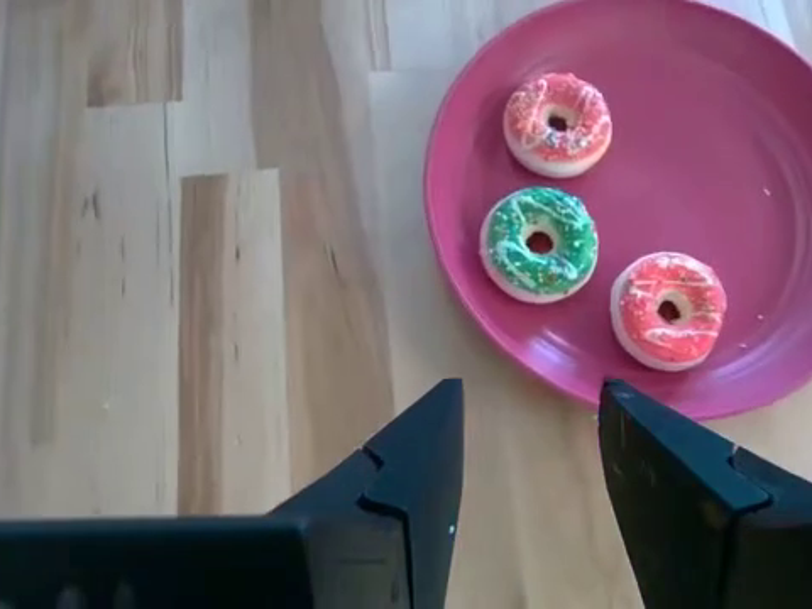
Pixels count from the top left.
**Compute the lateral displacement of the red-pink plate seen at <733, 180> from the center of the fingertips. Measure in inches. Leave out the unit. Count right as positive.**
+4

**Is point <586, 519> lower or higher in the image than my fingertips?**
lower

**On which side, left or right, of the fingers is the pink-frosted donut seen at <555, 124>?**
right

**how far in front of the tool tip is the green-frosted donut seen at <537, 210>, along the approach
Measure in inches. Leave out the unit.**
5

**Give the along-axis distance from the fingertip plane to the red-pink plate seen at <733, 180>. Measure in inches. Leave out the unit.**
7

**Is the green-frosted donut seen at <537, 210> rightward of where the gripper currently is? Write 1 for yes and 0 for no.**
1

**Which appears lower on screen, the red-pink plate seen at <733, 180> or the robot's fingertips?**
the robot's fingertips

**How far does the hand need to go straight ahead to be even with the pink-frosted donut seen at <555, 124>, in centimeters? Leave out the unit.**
18

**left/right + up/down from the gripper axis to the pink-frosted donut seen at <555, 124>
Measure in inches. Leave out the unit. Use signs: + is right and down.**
[+1, -2]

